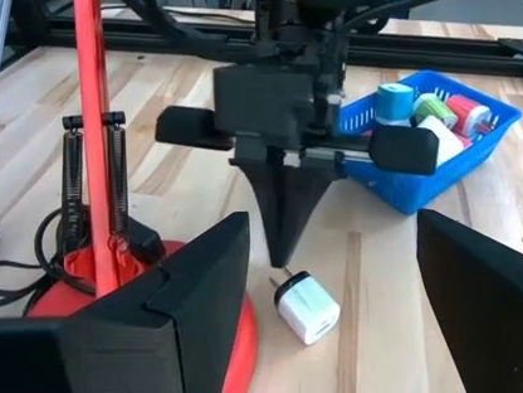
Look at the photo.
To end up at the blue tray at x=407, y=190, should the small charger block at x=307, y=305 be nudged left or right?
Right
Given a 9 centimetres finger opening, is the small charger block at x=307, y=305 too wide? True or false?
False
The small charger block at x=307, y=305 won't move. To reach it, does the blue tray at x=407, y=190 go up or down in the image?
Down
